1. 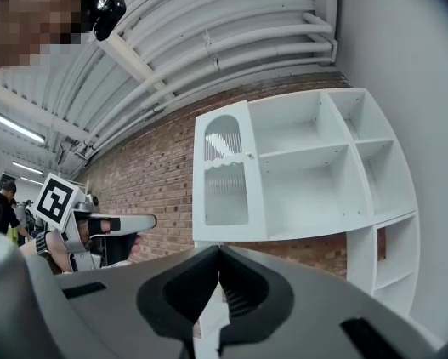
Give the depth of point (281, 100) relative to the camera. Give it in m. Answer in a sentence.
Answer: It's roughly 0.571 m from the lens.
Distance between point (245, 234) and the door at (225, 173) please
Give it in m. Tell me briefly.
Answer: 0.258 m or so.
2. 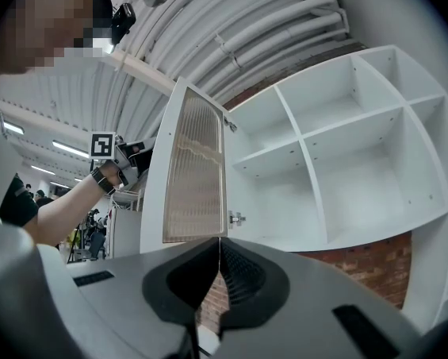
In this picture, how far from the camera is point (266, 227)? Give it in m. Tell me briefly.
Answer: 0.543 m or so.
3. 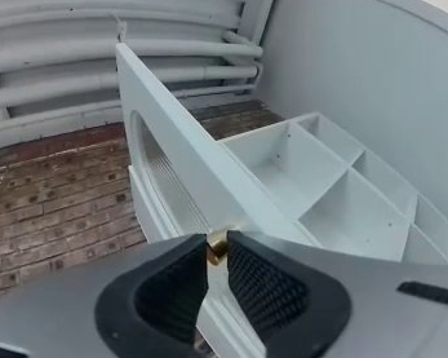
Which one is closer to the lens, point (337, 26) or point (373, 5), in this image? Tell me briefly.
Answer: Closer: point (373, 5)
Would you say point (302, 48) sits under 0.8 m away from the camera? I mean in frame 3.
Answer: no
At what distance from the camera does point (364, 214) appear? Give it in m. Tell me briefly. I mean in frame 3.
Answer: 0.713 m or so.
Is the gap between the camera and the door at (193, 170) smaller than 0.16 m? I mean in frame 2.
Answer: no
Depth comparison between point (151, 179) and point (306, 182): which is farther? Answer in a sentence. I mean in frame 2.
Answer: Point (306, 182) is the farther one.
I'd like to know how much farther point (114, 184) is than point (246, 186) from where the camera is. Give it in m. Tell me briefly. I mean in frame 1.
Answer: 0.920 m, approximately.
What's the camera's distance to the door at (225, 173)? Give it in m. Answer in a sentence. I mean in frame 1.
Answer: The depth is 0.543 m.
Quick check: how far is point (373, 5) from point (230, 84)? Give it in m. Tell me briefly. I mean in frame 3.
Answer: About 1.113 m, straight-line.
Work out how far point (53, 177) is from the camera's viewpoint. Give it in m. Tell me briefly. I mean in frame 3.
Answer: Approximately 0.675 m.
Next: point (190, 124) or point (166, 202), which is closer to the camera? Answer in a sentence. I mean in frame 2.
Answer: Point (166, 202) is closest.
